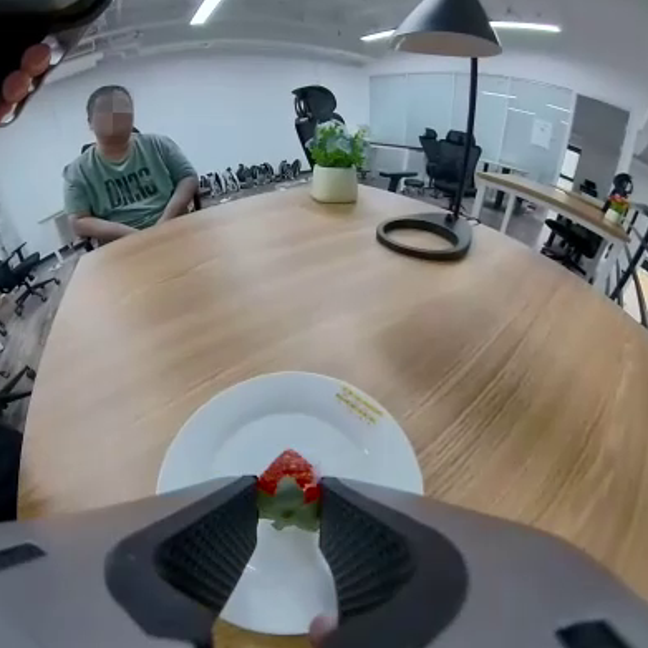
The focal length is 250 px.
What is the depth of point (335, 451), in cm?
14.7
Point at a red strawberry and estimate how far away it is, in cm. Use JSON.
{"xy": [289, 481], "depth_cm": 9.1}
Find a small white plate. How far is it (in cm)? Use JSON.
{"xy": [257, 418], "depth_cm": 16.3}
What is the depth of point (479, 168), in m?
2.918
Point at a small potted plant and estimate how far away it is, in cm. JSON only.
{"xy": [335, 163], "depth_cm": 45.3}
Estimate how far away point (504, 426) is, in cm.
14.6
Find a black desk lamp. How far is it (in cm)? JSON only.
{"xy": [426, 236], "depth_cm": 36.6}
